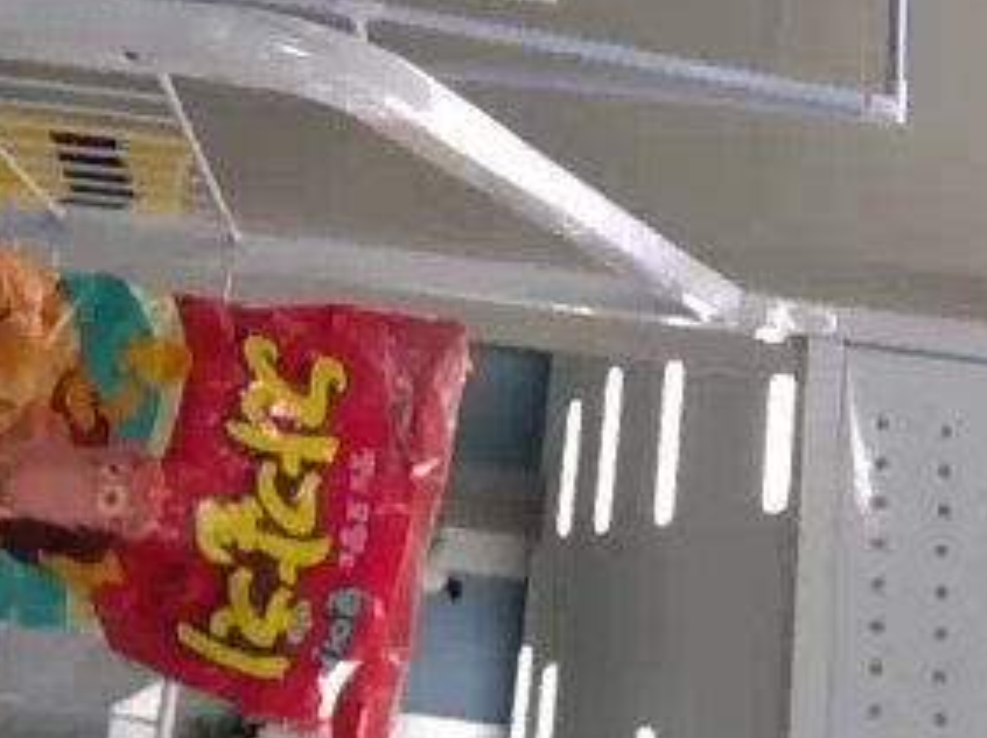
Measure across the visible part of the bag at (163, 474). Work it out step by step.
Real size ≈ 13.3 cm
Opposite edges: (119, 652), (207, 299)
Apparent size = √((207 − 119)² + (652 − 299)²) = 364 px
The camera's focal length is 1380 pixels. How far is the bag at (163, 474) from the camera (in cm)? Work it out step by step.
Depth = focal length × real size ÷ apparent size = 1380 × 13.3 ÷ 364 = 50.4 cm
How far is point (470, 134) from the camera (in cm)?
39.3
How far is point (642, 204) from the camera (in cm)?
158.8
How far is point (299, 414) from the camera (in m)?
0.51
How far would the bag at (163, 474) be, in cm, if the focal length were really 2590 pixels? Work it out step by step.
Depth = focal length × real size ÷ apparent size = 2590 × 13.3 ÷ 364 = 94.6 cm
